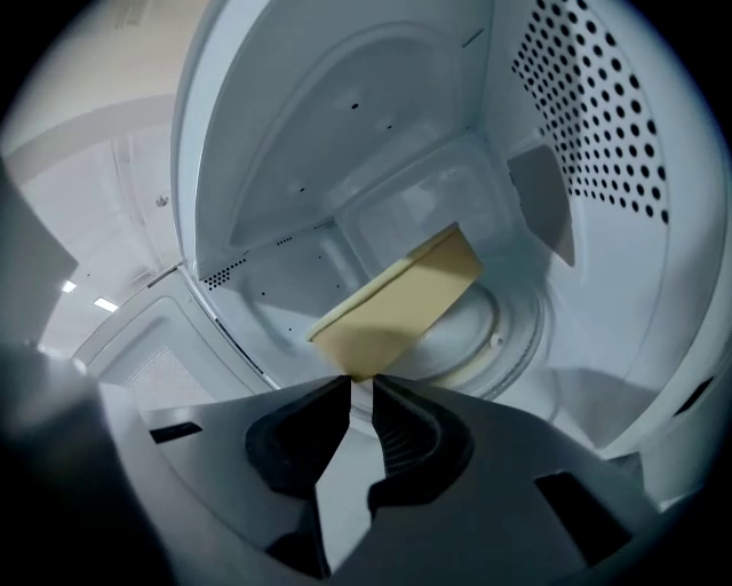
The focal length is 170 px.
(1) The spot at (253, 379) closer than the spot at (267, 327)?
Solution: yes
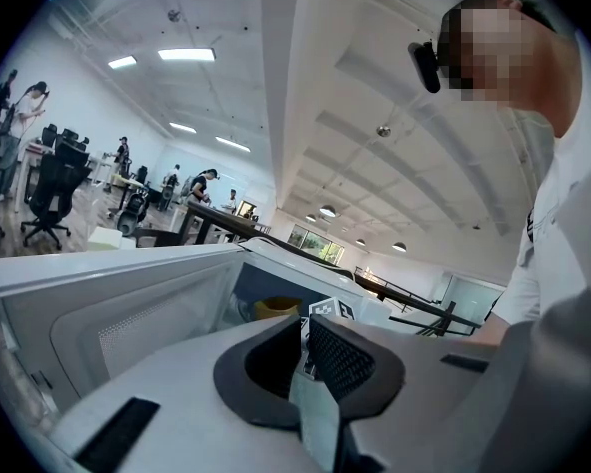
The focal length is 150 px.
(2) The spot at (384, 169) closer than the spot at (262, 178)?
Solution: yes
